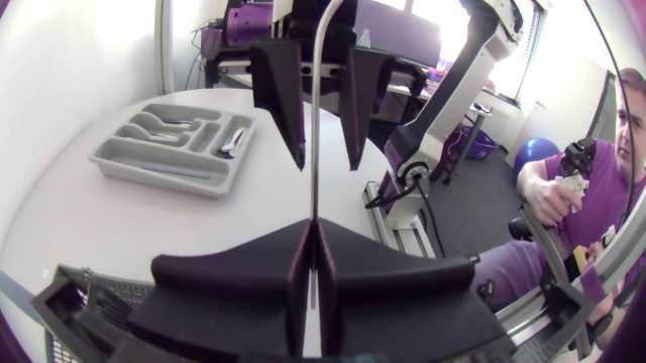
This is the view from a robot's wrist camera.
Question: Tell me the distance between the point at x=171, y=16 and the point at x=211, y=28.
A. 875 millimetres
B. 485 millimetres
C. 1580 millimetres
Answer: B

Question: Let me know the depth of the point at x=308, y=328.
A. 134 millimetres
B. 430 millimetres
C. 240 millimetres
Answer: C

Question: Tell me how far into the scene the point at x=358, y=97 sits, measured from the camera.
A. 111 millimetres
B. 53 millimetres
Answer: A

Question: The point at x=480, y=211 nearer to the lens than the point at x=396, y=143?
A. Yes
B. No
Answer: B

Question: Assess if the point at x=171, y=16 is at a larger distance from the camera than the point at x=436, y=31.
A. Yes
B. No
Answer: B

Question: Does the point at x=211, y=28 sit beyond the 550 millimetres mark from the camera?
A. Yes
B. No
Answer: A

